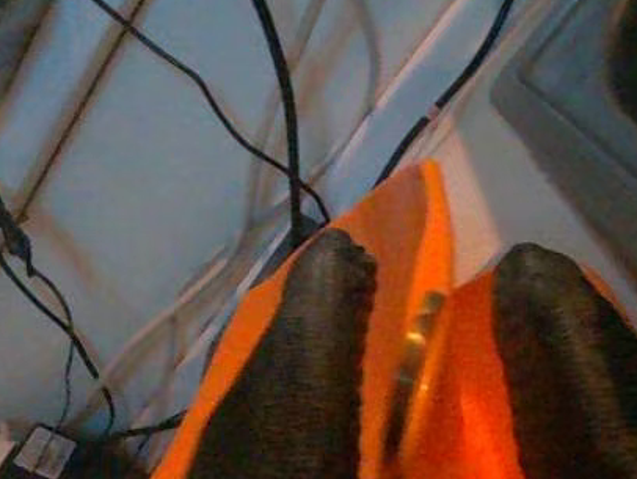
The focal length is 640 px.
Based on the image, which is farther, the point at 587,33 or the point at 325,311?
the point at 587,33

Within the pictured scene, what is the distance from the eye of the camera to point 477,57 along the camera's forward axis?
393mm

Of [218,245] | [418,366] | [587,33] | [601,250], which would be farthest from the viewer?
[218,245]

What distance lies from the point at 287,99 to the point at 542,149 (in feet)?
0.494

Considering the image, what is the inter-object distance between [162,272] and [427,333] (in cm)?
41.5

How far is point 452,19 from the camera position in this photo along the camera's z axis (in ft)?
1.312

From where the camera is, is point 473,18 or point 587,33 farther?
point 473,18

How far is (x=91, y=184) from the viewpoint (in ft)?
1.518

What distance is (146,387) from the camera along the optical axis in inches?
21.19

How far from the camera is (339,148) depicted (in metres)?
0.444

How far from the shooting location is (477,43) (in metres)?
0.395

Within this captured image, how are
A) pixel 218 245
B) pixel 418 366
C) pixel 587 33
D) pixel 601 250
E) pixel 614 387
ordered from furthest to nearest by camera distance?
pixel 218 245
pixel 587 33
pixel 601 250
pixel 418 366
pixel 614 387

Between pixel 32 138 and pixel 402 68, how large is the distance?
247 mm

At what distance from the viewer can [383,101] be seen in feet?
1.400

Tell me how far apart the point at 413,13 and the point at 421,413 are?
1.170 ft

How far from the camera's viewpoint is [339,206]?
1.459ft

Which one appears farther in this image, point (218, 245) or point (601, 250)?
point (218, 245)

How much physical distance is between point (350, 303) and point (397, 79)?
1.184ft

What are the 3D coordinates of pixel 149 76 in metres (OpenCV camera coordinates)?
(-0.107, -0.104, 0.419)

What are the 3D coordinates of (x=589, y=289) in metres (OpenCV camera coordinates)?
(0.035, 0.007, 0.080)

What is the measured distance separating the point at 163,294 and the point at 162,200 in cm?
8.0

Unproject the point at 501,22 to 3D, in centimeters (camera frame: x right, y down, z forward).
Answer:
(11.4, -13.4, 38.5)

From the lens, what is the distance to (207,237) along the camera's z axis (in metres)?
0.471
